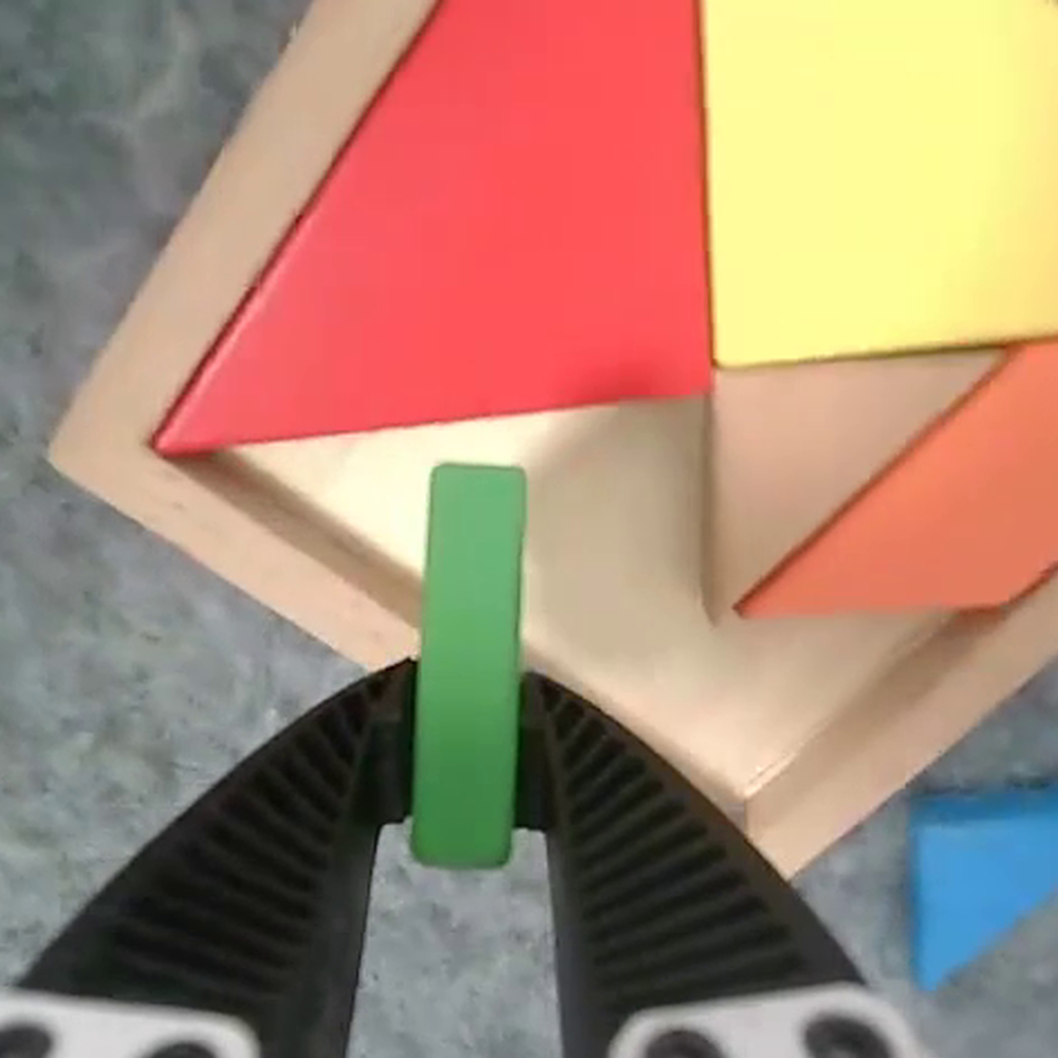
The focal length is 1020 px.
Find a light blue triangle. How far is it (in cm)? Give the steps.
Location: (1007, 861)
Edge pixels: (961, 791), (1043, 900)
Size in the image = √((1043 - 961)² + (900 - 791)²) = 136 px
Actual size ≈ 2.3 cm
Depth = focal length × actual size / size in the image = 1020 × 2.3 / 136 = 17.2 cm
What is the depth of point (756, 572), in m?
0.144
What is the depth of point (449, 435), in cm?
14.0
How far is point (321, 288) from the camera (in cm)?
12.8
